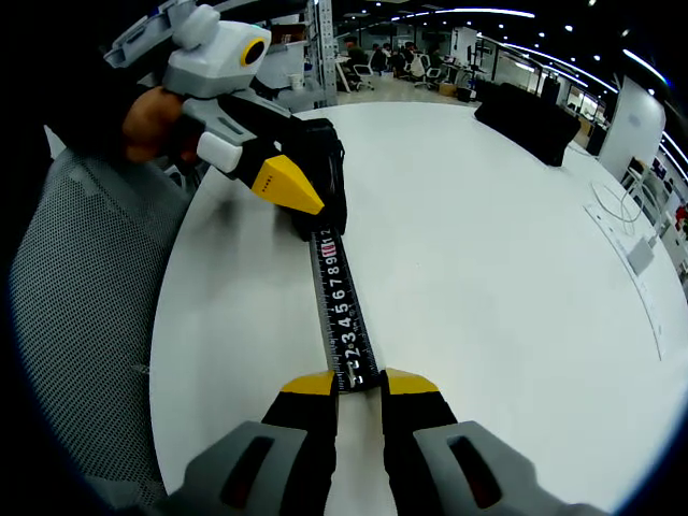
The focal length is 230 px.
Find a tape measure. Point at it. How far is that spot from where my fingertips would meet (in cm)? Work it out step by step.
Where the fingertips would meet: at (359, 368), depth ≈ 12.5 cm
Tape measure: at (352, 359), depth ≈ 11.8 cm
Ahead = object depth − fingertip depth = 11.8 − 12.5 = -0.7 cm
Right of the fingertips ≈ -0.4 cm
Down from the fingertips ≈ -1.0 cm
Straight-line distance = √(ahead² + right² + down²) = √((-0.7)² + (-0.4)² + (-1.0)²) = 1.3 cm
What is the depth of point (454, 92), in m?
3.185
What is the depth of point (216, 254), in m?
0.188
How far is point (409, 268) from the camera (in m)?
0.168
